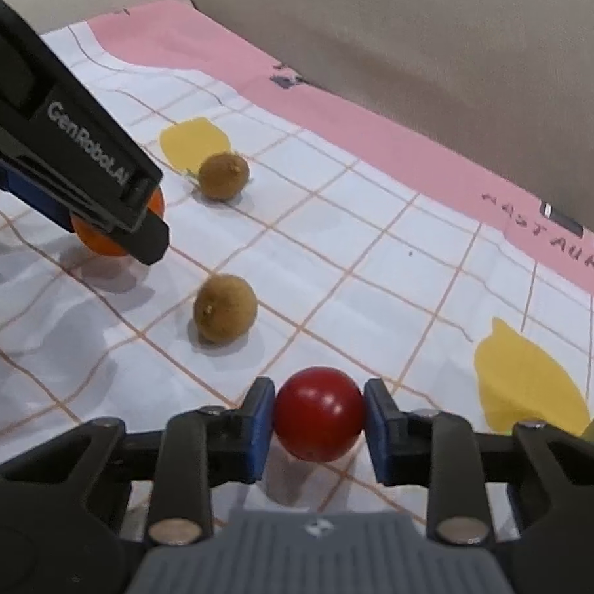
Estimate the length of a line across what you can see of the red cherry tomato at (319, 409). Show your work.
Physical size ≈ 2.6 cm
Endpoints: (315, 461), (323, 367)
Apparent size = √((323 − 315)² + (461 − 367)²) = 94 px
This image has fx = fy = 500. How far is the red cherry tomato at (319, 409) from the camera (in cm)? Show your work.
Depth = focal length × physical size ÷ apparent size = 500 × 2.6 ÷ 94 = 13.8 cm
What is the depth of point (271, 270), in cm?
23.5
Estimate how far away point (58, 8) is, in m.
0.38
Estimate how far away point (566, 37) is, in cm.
37.4
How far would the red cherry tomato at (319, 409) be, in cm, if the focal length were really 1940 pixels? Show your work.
Depth = focal length × physical size ÷ apparent size = 1940 × 2.6 ÷ 94 = 53.7 cm
